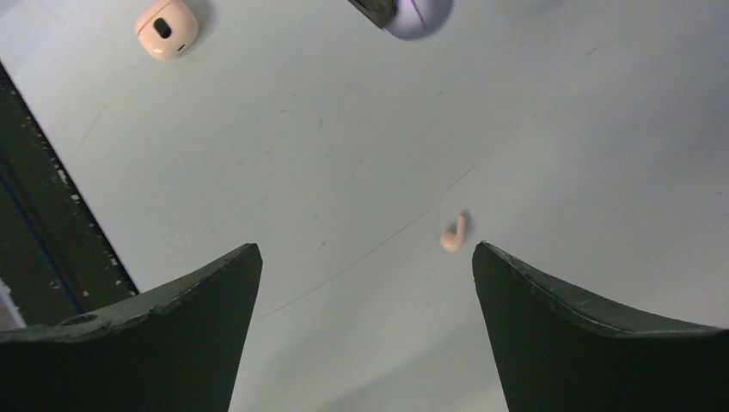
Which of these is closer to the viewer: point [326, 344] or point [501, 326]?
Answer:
point [501, 326]
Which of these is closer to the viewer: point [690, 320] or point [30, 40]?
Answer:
point [690, 320]
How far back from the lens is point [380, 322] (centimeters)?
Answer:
33.3cm
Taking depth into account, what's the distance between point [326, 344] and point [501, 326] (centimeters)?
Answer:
25.2cm
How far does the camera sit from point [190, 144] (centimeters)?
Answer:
34.9cm
